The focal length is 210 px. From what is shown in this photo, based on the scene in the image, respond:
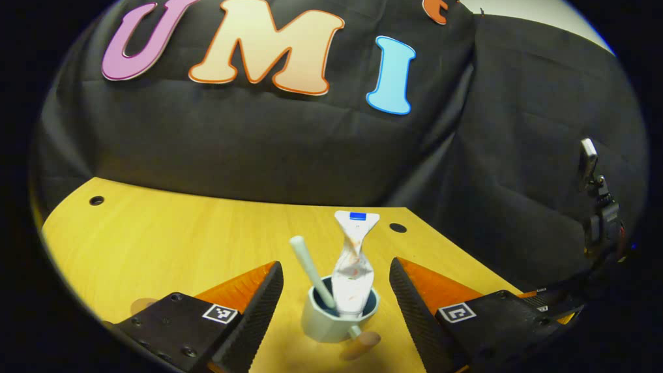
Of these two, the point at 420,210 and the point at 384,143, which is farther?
the point at 420,210

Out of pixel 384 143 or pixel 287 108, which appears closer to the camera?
pixel 287 108

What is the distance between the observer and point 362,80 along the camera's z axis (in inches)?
19.39

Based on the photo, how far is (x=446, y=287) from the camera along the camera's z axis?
95 millimetres

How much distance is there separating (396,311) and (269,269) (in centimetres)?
25.3

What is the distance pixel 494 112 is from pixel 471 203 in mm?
417

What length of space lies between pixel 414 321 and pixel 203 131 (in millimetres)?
530

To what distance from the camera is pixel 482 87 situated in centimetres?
59.3

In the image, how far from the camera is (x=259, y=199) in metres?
0.559

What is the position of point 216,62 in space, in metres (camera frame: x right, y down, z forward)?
(-0.265, -0.309, 0.339)

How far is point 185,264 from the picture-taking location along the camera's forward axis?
264mm

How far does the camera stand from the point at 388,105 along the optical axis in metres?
0.554

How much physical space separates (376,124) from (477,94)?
20.26 inches

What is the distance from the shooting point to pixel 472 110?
654 mm

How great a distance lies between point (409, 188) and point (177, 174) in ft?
2.450

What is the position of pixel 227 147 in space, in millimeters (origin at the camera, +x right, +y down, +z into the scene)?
(-256, -103, 457)

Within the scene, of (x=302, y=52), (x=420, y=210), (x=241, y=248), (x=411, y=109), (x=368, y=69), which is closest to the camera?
(x=241, y=248)

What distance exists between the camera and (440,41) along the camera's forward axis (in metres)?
0.513

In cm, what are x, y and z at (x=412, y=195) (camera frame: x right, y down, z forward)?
(30.1, 4.3, 73.2)

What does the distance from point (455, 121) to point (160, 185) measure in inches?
40.54

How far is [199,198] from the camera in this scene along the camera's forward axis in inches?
18.75

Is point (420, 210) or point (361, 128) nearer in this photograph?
point (361, 128)

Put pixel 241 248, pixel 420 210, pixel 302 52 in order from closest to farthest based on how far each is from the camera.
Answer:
1. pixel 241 248
2. pixel 302 52
3. pixel 420 210
